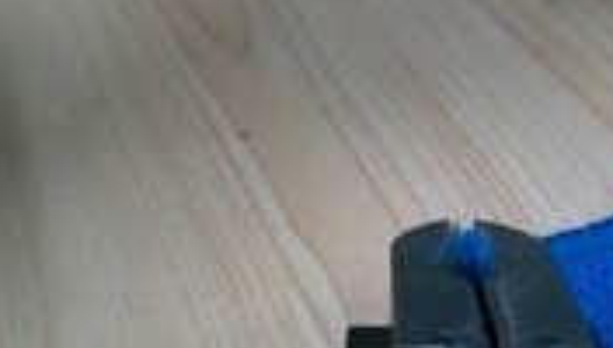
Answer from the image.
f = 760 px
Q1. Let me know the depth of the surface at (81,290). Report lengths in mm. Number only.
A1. 157

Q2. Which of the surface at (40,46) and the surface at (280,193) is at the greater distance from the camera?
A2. surface at (40,46)

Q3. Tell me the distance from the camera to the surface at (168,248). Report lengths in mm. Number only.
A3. 159

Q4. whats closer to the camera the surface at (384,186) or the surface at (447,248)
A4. surface at (447,248)

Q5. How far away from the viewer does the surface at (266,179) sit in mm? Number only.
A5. 165

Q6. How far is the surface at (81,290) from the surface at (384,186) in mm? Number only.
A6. 65

